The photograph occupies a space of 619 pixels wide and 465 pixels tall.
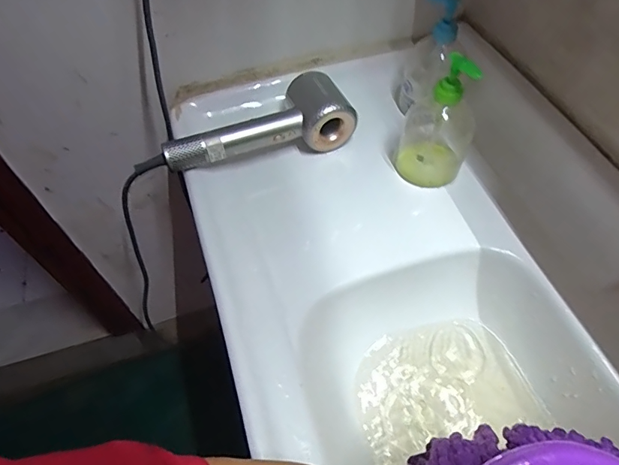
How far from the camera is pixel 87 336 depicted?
3.863 feet

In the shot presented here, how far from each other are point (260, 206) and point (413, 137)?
222 mm

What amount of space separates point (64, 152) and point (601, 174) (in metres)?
0.746

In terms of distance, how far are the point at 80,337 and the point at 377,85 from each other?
0.993 meters

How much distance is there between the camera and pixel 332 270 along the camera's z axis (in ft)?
2.040

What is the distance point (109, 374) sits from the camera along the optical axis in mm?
1297

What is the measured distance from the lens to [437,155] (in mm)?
578

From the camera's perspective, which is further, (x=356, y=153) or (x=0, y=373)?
(x=0, y=373)

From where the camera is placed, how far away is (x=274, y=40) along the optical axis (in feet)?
2.140

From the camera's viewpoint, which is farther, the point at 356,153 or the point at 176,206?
the point at 176,206

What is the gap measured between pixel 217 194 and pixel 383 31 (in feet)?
1.226

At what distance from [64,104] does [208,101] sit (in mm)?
198

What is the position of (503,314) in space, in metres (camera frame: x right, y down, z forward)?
(0.241, 0.101, 0.548)

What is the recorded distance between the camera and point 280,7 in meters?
0.610

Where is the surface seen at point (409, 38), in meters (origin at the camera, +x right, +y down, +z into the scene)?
(0.159, -0.308, 0.710)

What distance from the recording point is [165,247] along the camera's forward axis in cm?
97.7

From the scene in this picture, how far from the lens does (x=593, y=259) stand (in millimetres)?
532

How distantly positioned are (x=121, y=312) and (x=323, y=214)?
0.717 metres

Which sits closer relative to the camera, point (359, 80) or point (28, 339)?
point (359, 80)

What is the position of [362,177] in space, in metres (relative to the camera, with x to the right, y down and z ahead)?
(0.077, -0.079, 0.646)

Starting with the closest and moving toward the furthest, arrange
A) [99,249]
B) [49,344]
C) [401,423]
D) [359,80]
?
[401,423] → [359,80] → [99,249] → [49,344]

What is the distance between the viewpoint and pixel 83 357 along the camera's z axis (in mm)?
1236

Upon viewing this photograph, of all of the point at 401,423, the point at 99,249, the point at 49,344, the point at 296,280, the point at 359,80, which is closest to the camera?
the point at 401,423
